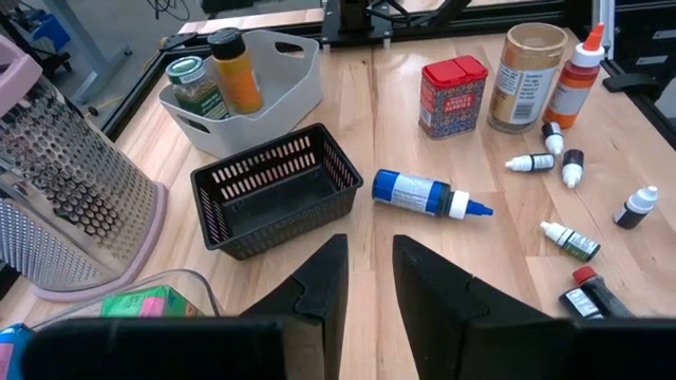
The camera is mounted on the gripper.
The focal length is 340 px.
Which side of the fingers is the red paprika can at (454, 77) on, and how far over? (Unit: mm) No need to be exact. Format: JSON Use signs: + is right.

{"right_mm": 115}

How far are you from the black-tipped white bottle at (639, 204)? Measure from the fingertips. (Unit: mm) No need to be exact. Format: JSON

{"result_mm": 321}

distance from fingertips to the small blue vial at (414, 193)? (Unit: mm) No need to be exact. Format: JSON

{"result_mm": 243}

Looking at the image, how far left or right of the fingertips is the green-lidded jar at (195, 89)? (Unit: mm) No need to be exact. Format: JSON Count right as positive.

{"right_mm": -188}

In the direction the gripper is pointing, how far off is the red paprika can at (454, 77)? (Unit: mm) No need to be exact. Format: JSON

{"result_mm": 302}

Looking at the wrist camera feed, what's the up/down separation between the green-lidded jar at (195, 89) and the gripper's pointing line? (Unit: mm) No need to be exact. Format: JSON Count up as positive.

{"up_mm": 33}

